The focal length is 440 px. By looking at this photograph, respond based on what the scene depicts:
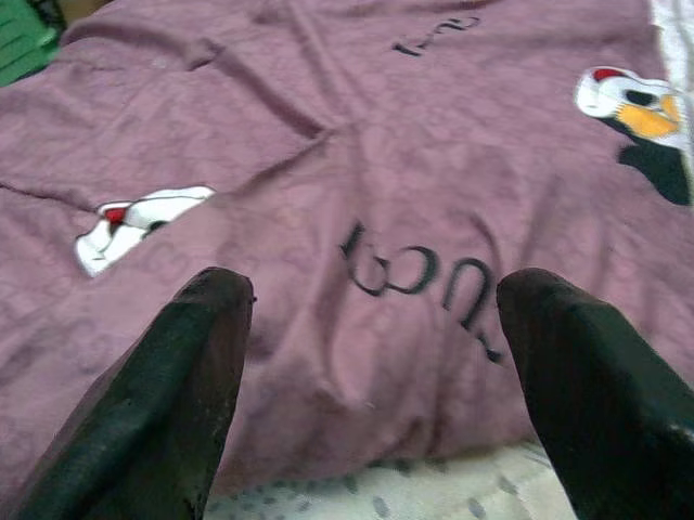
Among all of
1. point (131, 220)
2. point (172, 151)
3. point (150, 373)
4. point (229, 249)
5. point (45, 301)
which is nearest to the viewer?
point (150, 373)

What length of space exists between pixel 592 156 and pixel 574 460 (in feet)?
0.80

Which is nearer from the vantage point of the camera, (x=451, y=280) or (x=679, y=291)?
(x=451, y=280)

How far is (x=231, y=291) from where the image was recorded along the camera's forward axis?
87 millimetres

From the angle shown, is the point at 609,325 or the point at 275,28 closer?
the point at 609,325

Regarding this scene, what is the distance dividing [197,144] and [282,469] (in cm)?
20.0

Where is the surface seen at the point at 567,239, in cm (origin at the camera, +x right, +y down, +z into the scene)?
(8.8, -0.6, 17.6)

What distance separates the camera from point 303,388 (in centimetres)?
13.8

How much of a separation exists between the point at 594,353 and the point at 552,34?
0.37m

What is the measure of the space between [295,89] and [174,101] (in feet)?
0.27

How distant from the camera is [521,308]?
9.2 centimetres

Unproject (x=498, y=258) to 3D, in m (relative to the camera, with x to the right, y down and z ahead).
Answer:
(0.056, 0.001, 0.164)

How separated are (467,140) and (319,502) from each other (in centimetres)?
21.7

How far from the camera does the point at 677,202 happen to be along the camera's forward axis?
25.3cm

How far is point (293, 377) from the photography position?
13.8cm

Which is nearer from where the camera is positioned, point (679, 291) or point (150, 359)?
point (150, 359)

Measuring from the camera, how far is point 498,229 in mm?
169

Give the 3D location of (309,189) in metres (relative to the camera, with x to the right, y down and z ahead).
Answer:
(-0.016, -0.029, 0.189)

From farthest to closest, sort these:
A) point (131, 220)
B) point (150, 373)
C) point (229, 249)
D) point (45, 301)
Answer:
point (131, 220), point (45, 301), point (229, 249), point (150, 373)

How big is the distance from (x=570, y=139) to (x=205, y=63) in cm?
26.5

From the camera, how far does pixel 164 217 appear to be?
228mm

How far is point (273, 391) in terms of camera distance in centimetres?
13.7

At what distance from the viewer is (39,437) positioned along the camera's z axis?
0.13 metres
